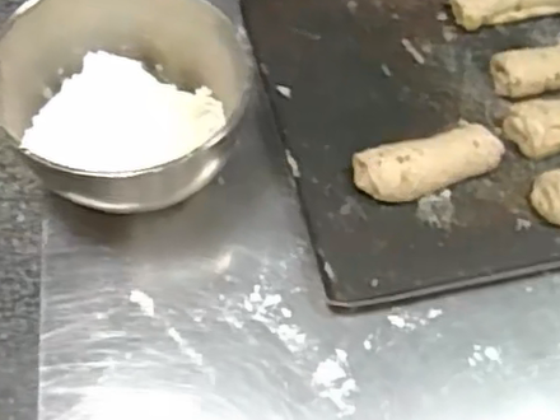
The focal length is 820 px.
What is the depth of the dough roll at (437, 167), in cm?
78.7
